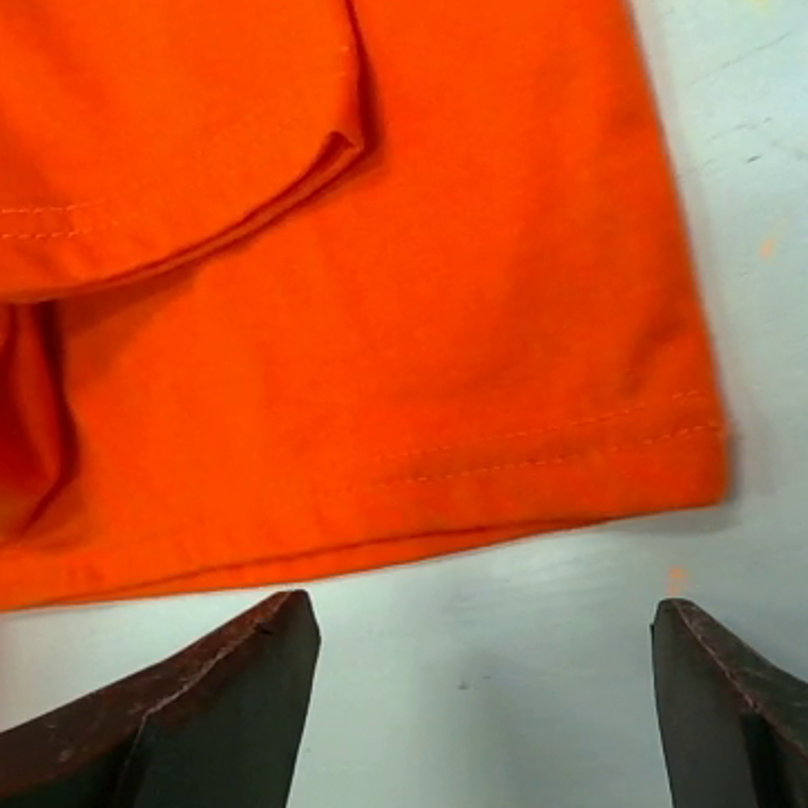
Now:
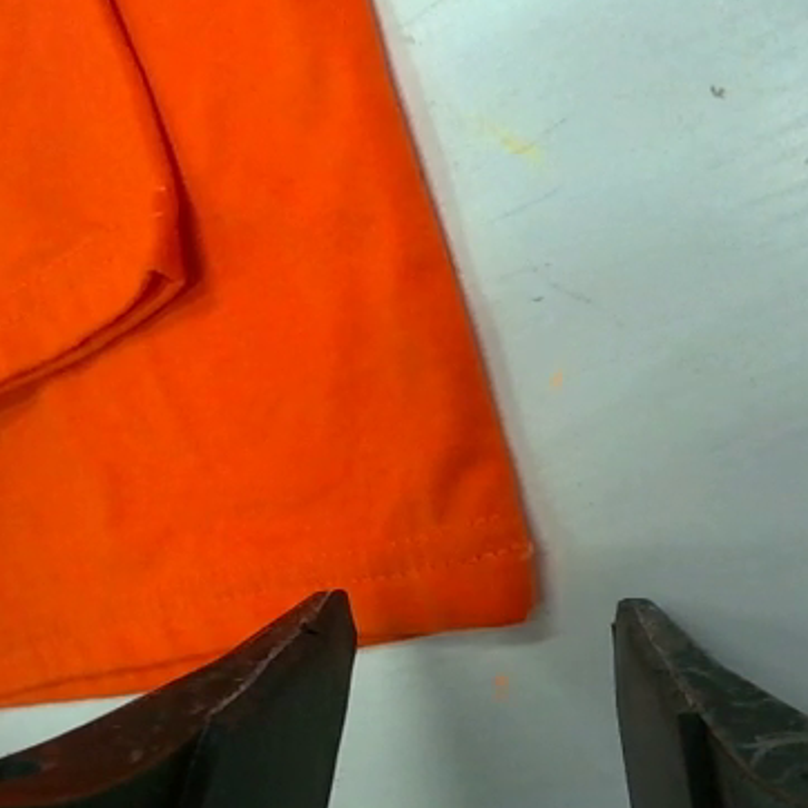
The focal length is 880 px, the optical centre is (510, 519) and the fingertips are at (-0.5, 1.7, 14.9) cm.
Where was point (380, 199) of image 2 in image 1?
[581, 52]
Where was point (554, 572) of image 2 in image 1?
[753, 452]
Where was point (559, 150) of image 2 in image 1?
out of view
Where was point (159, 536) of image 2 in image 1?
[315, 421]
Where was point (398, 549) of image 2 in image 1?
[578, 429]
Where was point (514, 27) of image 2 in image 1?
out of view
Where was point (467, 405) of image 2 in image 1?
[666, 274]
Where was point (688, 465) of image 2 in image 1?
out of view
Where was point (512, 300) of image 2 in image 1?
[724, 160]
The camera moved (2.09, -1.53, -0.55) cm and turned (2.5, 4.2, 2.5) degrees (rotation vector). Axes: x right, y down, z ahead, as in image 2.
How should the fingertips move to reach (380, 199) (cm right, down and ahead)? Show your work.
Match in image 1: (581, 52)
Lens distortion: small
With the camera's turn undone = (581, 52) rotated by (-2.5, -4.2, -2.5) degrees = (496, 100)
Shift in x = 496 - 380 = 116 px
Pixels from centre = 496 - 510 = -14 px
Depth = (focal length * move right - pixels from centre * move ahead) / shift = (880 * 2.09 - (-14) * (-0.55)) / 116 = (1839.2 - 7.7) / 116 = 1831.5 / 116 = 15.8 cm
Right of the camera = (x - centre x) * depth / focal length = (380 - 510) * 15.8 / 880 = -2.3 cm
Down from the camera = (y - centre y) * depth / focal length = (199 - 519) * 15.8 / 880 = -5.7 cm
Offset = (right, down, depth) - fingertips = (-2.3, -5.7, 15.8) - (-0.5, 1.7, 14.9) = (-1.8, -7.4, 0.9) cm
Would closing now pinch that exact spot? no
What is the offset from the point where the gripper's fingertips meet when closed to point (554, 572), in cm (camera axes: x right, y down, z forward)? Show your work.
Match in image 1: (753, 452)
Lens distortion: small
With the camera's turn undone = (753, 452) rotated by (-2.5, -4.2, -2.5) degrees = (682, 482)
Shift in x = 682 - 554 = 128 px
Pixels from centre = 682 - 510 = 172 px
Depth = (focal length * move right - pixels from centre * move ahead) / shift = (880 * 2.09 - 172 * (-0.55)) / 128 = (1839.2 - (-94.6)) / 128 = 1933.8 / 128 = 15.1 cm
Right of the camera = (x - centre x) * depth / focal length = (554 - 510) * 15.1 / 880 = 0.8 cm
Down from the camera = (y - centre y) * depth / focal length = (572 - 519) * 15.1 / 880 = 0.9 cm
Offset = (right, down, depth) - fingertips = (0.8, 0.9, 15.1) - (-0.5, 1.7, 14.9) = (1.3, -0.8, 0.2) cm
Would closing now pinch that exact spot? maybe
